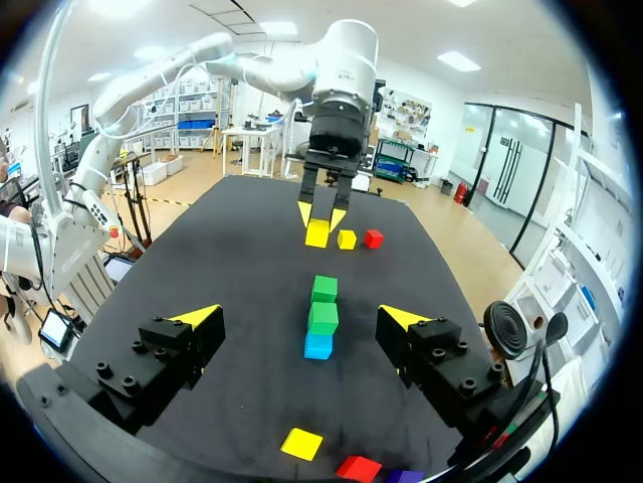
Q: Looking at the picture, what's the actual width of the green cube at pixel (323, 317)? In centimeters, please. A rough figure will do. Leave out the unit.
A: 3
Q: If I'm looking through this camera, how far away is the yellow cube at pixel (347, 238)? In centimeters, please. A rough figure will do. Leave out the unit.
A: 44
